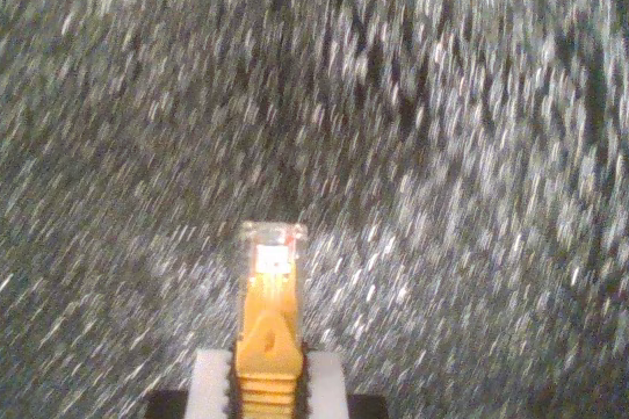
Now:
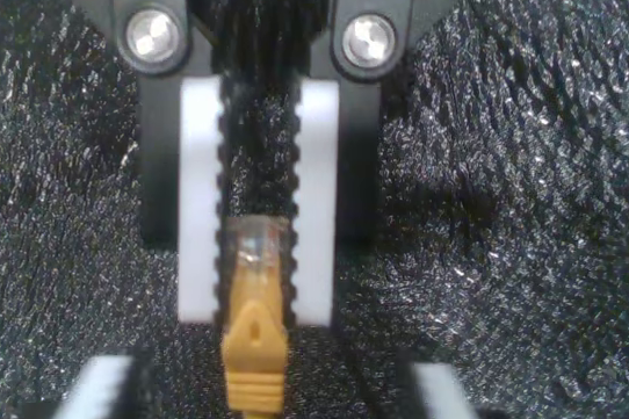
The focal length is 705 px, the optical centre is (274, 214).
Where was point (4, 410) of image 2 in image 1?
out of view
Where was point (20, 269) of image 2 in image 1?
out of view
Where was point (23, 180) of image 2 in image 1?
out of view
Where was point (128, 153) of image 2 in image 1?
out of view
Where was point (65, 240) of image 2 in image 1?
out of view
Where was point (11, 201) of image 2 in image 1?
out of view
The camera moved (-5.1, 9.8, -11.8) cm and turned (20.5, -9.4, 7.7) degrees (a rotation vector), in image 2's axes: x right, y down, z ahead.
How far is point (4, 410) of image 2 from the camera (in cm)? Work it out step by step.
In image 1: out of view, so can't triangulate
Estimated depth ≈ 38.0 cm
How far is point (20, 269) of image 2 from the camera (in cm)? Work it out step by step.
In image 1: out of view, so can't triangulate
Estimated depth ≈ 38.8 cm
